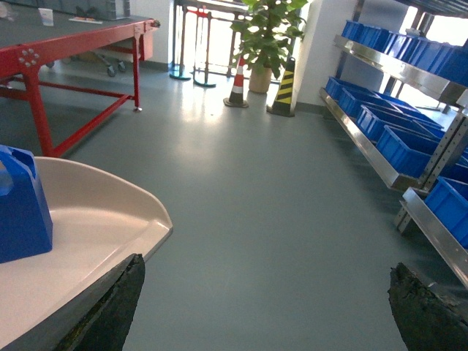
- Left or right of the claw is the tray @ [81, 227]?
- left
